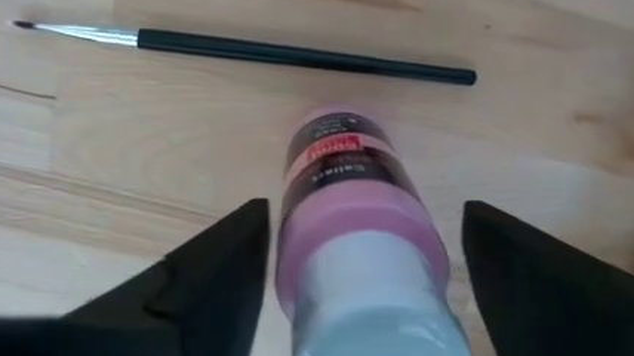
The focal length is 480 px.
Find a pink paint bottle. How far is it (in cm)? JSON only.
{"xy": [363, 267], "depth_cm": 7.4}
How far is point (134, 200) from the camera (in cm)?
16.6
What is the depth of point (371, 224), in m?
0.084
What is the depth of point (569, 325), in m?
0.068
